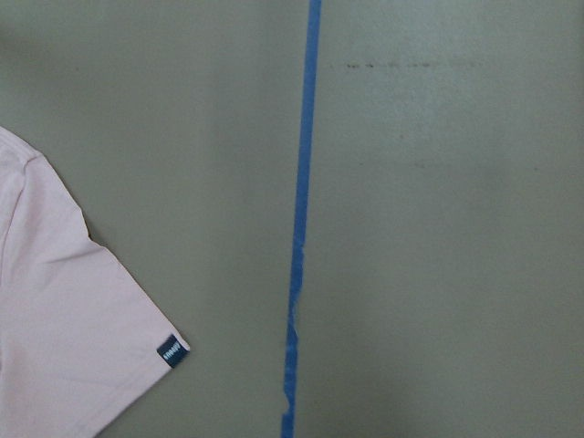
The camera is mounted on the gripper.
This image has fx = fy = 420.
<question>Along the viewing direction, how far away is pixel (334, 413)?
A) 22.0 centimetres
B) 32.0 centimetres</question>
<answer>B</answer>
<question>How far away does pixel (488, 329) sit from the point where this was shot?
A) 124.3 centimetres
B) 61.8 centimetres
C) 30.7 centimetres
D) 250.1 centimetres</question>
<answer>C</answer>
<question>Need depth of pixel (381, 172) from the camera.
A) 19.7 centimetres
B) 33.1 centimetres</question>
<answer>B</answer>
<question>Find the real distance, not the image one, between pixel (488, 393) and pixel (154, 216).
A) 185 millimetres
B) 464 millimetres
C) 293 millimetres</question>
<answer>C</answer>
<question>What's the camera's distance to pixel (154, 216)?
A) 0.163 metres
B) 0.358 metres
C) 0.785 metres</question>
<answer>B</answer>
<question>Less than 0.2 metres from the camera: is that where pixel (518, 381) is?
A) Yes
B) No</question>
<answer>B</answer>
